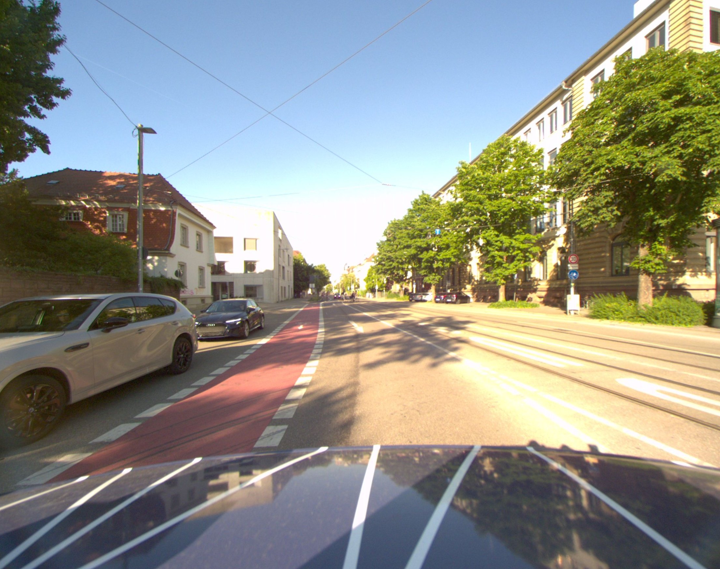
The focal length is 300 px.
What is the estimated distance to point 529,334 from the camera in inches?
427

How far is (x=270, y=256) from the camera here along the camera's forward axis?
148 feet

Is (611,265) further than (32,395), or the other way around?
(611,265)

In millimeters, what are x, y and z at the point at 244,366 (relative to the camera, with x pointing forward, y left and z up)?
(7154, 2704, -1966)

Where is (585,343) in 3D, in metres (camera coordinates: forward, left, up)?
(8.74, -6.98, -1.83)

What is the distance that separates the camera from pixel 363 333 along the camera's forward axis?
11.9m

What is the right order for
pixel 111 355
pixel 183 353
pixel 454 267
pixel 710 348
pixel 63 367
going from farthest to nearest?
pixel 454 267 > pixel 710 348 > pixel 183 353 > pixel 111 355 > pixel 63 367

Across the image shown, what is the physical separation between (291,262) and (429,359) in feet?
216

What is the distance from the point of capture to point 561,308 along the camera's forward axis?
23525 mm

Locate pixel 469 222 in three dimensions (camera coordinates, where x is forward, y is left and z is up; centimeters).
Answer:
(2325, -868, 481)

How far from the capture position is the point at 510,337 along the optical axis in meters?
10.2

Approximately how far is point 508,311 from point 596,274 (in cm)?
713

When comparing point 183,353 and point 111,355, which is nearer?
point 111,355

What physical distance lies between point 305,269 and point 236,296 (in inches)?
1469

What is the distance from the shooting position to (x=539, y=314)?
63.4ft

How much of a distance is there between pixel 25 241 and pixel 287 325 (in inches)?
404

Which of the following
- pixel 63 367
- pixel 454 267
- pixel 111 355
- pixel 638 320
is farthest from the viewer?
pixel 454 267

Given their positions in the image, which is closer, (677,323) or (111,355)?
(111,355)

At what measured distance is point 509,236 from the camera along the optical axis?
2642 centimetres

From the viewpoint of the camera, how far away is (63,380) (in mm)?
3806

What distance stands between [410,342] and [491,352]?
2.71 meters

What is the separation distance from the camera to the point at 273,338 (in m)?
11.5

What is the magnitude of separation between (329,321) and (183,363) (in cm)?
1080
